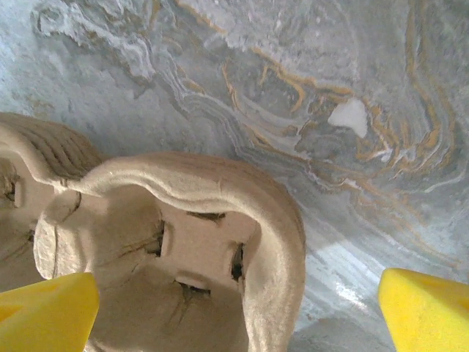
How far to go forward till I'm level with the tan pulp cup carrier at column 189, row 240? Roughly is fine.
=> 6 centimetres
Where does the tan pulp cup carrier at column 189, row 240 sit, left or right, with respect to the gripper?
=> left
